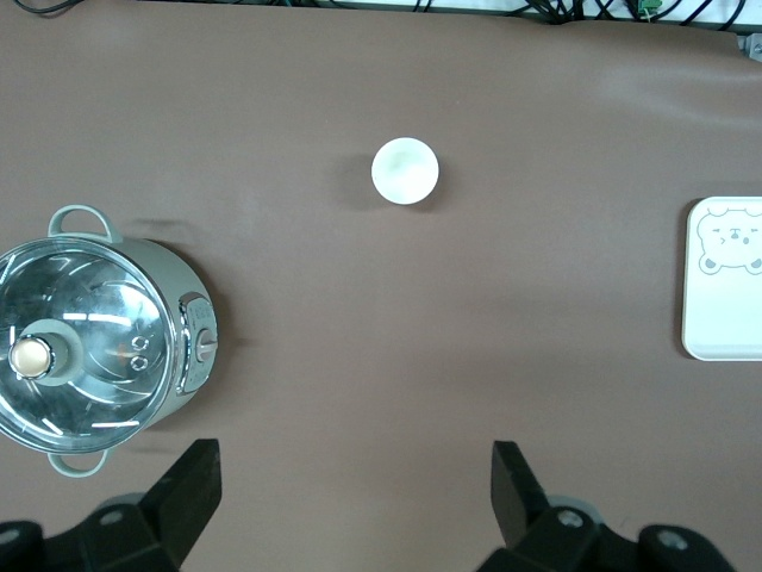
Measured across, the white plastic cup near (406, 167) comes to 0.081m.
The distance from the camera to the white plastic cup near (406, 167) comes out to 0.577m.
